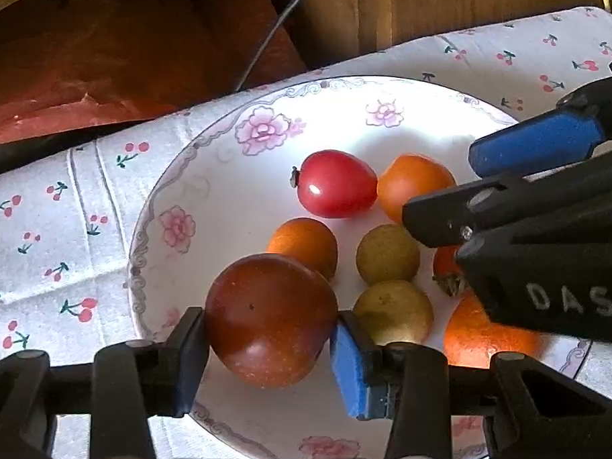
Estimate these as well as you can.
**Question:** In the picture, is moving to the plate seen at 199,202 from the centre a move towards or away from the right edge?
1. away from
2. towards
**Answer:** 1

**Question:** If this photo were printed and then turned round through a half circle, which side would the plate seen at 199,202 be on, left or right?
1. left
2. right
**Answer:** 2

